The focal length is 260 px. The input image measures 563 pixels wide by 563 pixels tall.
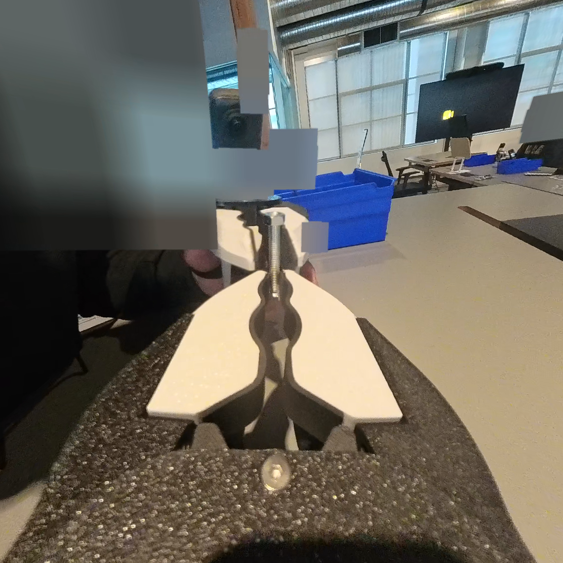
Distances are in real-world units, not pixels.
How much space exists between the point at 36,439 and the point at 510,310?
44.0 centimetres

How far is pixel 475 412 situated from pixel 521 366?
0.06 meters

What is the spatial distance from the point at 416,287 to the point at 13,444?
1.384 feet

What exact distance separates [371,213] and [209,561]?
0.46 m

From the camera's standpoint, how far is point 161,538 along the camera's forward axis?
0.04 m

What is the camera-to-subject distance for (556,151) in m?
2.95

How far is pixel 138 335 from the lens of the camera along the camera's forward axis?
12.48 inches

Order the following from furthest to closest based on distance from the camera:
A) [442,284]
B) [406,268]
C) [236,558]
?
[406,268] → [442,284] → [236,558]

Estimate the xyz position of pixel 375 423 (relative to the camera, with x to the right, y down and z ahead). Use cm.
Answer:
(2.2, 3.3, 6.1)

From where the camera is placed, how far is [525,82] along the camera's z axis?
5149mm

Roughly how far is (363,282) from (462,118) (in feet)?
11.93

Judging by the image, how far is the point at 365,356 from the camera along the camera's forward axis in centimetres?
7.8

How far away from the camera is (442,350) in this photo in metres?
0.23

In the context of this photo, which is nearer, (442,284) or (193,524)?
(193,524)

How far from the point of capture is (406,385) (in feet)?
0.23

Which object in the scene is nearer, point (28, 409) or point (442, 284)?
point (28, 409)

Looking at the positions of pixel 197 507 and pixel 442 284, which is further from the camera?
pixel 442 284

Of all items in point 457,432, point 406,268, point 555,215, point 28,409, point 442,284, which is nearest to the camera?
point 457,432

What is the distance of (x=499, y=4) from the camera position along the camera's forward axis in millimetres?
4507

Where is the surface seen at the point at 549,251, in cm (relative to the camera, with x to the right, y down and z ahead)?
(36.3, -4.0, 36.7)

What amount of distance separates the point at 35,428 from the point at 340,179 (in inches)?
24.79

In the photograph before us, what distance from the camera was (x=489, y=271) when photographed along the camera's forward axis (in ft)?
1.08

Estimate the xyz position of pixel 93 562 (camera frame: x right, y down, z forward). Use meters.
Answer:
(-0.028, 0.041, 0.036)
